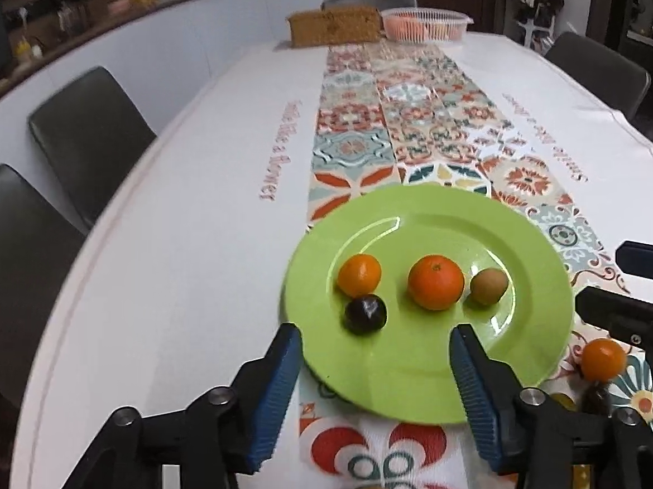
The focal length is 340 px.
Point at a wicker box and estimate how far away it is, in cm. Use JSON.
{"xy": [334, 25], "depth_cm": 79.7}
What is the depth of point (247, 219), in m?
0.331
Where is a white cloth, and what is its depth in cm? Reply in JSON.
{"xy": [185, 256], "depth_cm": 29.9}
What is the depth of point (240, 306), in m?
0.258
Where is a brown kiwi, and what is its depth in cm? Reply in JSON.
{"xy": [489, 286], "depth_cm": 23.4}
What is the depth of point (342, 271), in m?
0.243
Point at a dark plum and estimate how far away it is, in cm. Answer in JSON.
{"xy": [364, 314], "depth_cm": 22.3}
